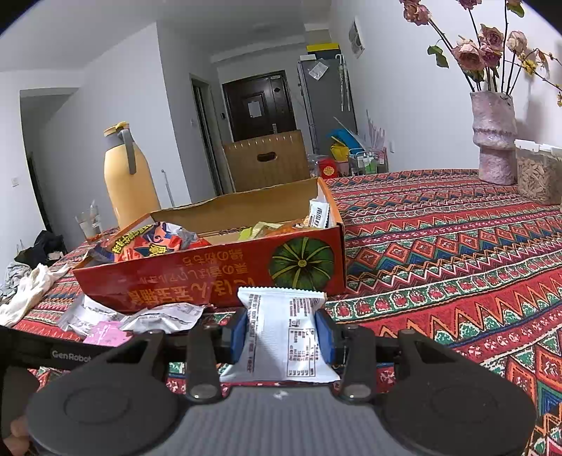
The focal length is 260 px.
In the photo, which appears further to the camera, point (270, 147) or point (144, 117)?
point (144, 117)

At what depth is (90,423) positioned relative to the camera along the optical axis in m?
0.034

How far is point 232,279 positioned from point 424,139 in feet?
4.506

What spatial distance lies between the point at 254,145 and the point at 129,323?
1.156m

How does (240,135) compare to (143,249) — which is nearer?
(143,249)

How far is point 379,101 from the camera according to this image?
1708 mm

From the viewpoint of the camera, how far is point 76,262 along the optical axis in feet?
1.731

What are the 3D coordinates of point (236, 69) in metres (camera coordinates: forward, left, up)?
(3.932, 0.847, 3.419)

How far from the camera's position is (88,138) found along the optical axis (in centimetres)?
247.7

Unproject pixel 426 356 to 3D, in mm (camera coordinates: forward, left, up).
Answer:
(74, -49, -35)

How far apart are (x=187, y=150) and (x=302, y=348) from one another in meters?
3.199

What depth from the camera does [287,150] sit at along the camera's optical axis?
1.216 m

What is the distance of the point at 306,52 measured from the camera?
12.192 ft

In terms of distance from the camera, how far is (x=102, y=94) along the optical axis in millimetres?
2226

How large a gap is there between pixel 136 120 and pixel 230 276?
3.148 meters

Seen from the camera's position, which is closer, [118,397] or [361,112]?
[118,397]

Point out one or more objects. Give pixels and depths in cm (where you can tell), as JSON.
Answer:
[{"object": "clear container", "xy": [537, 175]}, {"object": "white snack packet", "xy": [281, 333], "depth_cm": 13.0}]

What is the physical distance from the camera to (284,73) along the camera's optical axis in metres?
3.968
